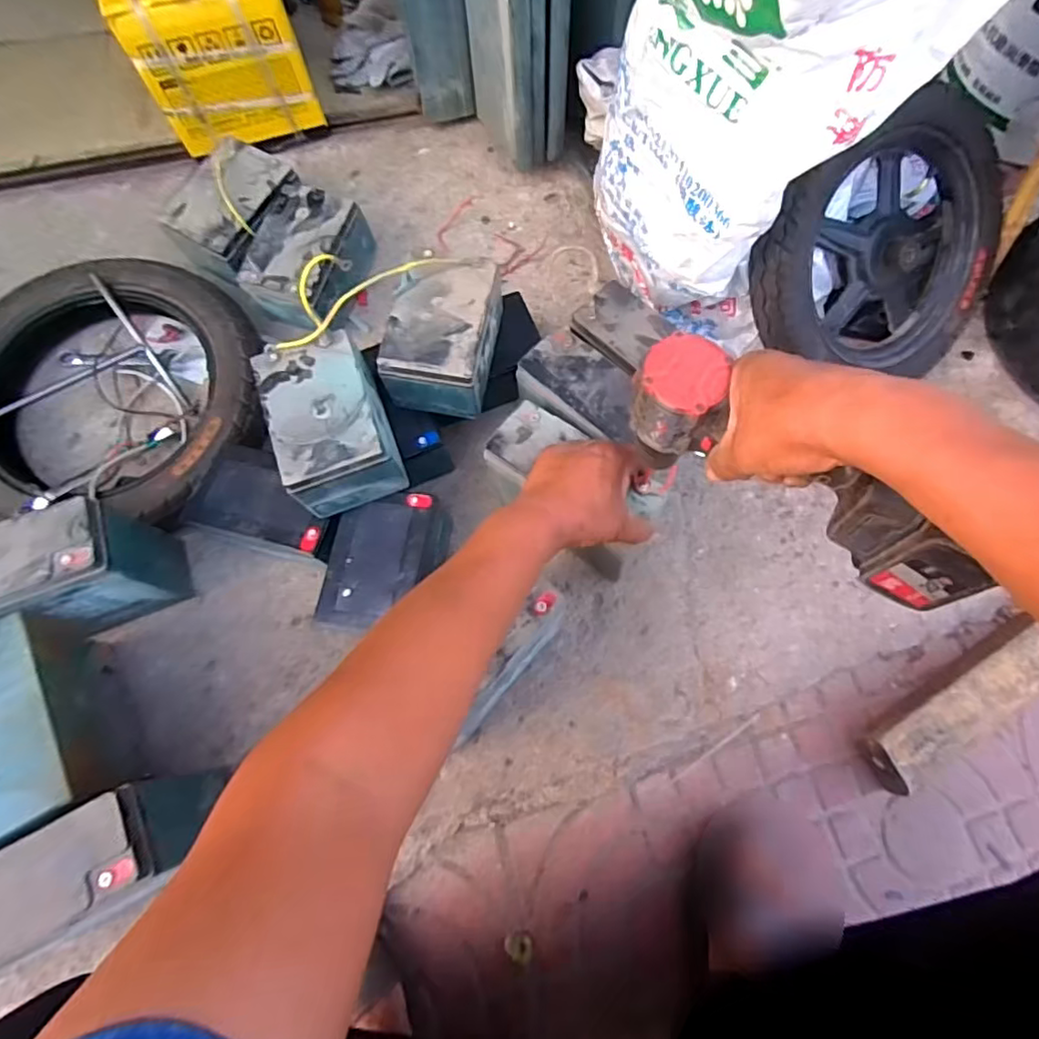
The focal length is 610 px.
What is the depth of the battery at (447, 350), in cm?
66.2
